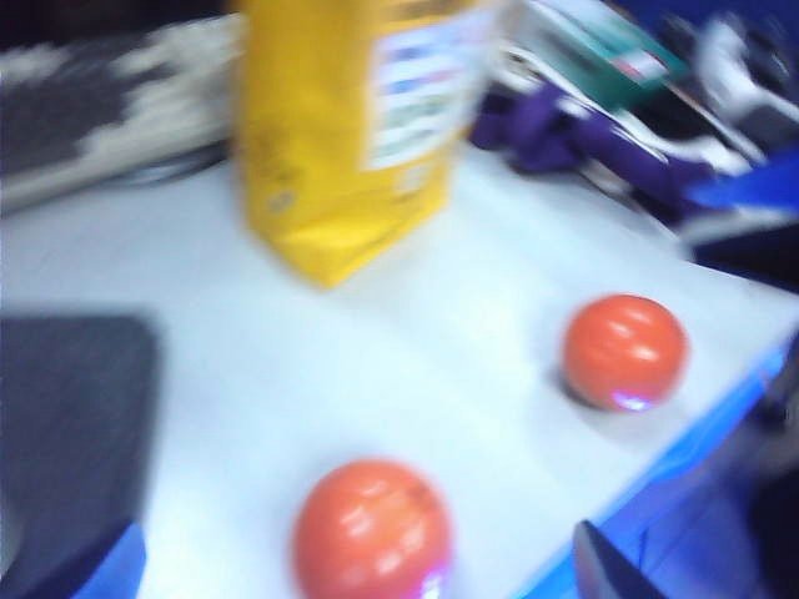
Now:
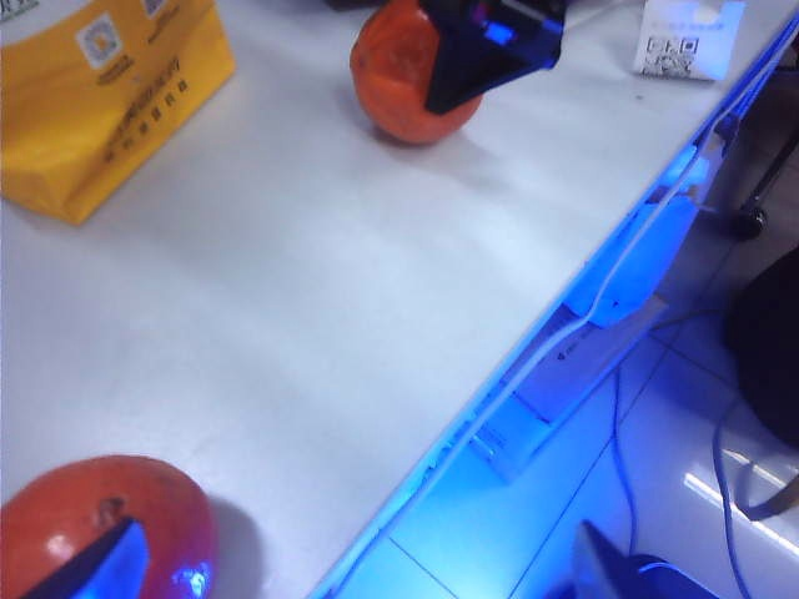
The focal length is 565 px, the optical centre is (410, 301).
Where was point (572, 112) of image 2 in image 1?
[697, 293]
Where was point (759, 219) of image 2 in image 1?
[785, 417]
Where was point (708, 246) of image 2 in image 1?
[740, 434]
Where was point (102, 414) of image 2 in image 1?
[344, 432]
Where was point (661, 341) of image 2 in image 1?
[685, 516]
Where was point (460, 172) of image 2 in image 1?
hidden
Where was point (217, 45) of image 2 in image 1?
[444, 187]
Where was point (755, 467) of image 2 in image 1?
out of view
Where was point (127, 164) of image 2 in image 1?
[370, 255]
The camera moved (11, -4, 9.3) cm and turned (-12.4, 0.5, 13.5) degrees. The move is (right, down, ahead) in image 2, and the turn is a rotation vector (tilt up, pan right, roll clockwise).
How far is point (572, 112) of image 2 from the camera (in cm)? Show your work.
In image 1: (697, 293)
Lens distortion: small
Corrected for the turn = (697, 293) rotated by (12.4, -0.5, -13.5) degrees = (677, 100)
Disparity in x = 677 - 572 = 105 px
Pixels from centre = 677 - 410 = 267 px
Depth = (focal length * move right - pixels from centre * move ahead) / disparity = (565 * 11 - 267 * 9.3) / 105 = (6215 - 2483.1) / 105 = 3731.9 / 105 = 35.5 cm
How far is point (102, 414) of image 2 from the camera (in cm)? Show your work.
In image 1: (344, 432)
Lens distortion: small
Corrected for the turn = (344, 432) rotated by (12.4, -0.5, -13.5) degrees = (358, 321)
Disparity in x = 358 - 102 = 256 px
Pixels from centre = 358 - 410 = -52 px
Depth = (focal length * move right - pixels from centre * move ahead) / disparity = (565 * 11 - (-52) * 9.3) / 256 = (6215 - (-483.6)) / 256 = 6698.6 / 256 = 26.2 cm
